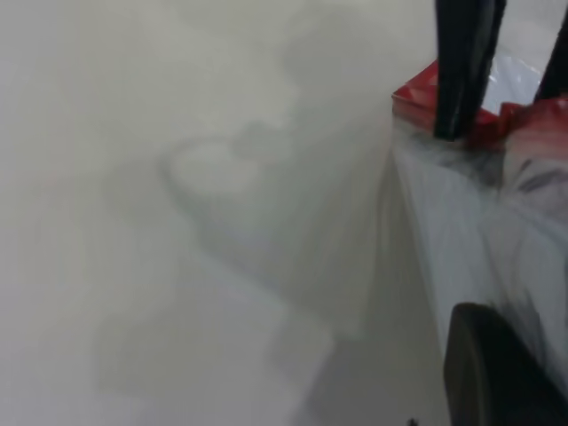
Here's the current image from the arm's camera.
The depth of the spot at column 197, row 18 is 0.350 meters.
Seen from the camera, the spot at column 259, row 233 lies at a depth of 0.273 meters.
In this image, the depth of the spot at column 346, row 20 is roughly 0.358 meters.
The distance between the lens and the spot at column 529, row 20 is 0.373 meters.
